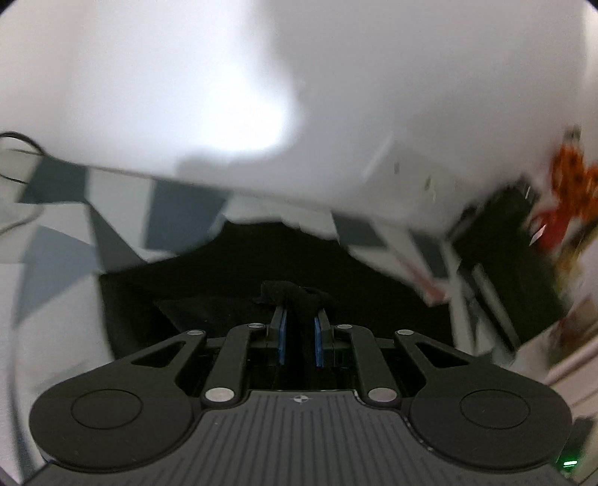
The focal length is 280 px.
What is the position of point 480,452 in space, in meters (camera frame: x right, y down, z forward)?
(0.035, 0.040, 0.034)

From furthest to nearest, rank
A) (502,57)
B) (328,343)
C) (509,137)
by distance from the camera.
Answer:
1. (509,137)
2. (502,57)
3. (328,343)

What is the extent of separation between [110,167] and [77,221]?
3.47 inches

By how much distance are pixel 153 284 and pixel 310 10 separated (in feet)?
1.038

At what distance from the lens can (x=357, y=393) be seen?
6.0cm

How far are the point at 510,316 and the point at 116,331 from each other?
0.759 metres

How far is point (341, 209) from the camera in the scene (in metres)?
0.450

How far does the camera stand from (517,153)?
1.420ft

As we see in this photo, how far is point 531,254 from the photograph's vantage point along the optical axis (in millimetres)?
499

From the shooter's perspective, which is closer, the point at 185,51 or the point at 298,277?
the point at 185,51

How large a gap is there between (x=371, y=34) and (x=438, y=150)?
22.7 cm

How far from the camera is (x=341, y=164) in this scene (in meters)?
0.380

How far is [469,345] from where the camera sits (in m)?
0.392

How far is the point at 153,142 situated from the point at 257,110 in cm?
13.0

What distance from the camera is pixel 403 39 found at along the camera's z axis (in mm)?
246

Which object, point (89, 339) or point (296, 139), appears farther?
point (296, 139)

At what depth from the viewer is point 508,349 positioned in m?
0.422

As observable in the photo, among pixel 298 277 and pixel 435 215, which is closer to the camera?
pixel 298 277

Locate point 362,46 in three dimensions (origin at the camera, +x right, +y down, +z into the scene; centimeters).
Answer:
(7.1, -22.6, 25.1)

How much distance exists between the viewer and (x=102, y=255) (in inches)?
9.09

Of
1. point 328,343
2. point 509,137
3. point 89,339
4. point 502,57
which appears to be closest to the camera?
point 328,343

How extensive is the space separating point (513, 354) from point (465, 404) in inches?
23.45

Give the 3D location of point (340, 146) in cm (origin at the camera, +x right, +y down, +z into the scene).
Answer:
(5.5, -13.5, 35.6)
